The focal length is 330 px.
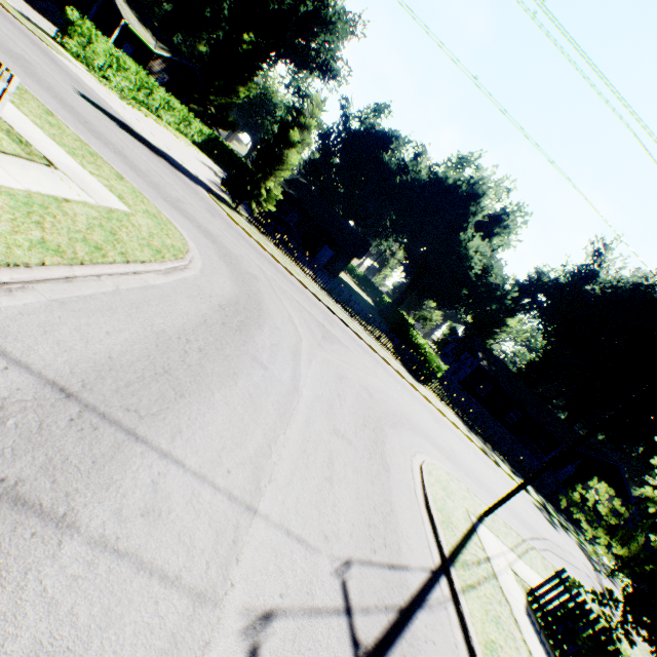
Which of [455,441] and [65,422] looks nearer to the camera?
[65,422]

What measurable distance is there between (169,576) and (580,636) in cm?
548

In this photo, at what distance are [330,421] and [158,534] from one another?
16.9 ft

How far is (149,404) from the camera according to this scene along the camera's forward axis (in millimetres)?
4402

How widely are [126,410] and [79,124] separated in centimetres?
1294

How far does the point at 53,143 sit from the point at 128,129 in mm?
10851

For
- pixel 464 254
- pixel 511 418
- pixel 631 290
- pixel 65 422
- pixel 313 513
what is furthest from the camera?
pixel 631 290

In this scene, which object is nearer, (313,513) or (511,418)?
(313,513)

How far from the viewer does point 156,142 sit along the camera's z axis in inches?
794

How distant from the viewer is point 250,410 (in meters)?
6.02

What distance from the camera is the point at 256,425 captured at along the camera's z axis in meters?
5.78

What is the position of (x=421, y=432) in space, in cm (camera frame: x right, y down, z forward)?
(385, 431, 1360)

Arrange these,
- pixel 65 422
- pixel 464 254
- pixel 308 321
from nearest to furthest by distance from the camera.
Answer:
pixel 65 422, pixel 308 321, pixel 464 254

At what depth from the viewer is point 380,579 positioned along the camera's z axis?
201 inches

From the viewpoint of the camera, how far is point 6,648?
2.09m

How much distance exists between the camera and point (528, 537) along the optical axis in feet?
44.1

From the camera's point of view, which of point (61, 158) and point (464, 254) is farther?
point (464, 254)

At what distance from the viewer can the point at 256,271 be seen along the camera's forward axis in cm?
1402

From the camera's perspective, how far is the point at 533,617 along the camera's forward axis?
7793 millimetres

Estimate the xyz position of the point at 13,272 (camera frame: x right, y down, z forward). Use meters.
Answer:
(-4.12, -0.73, 4.30)

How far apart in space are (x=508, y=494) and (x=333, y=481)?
7788 mm

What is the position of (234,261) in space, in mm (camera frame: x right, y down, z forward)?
(-3652, -2615, 12773)

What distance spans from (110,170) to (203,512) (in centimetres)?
1068
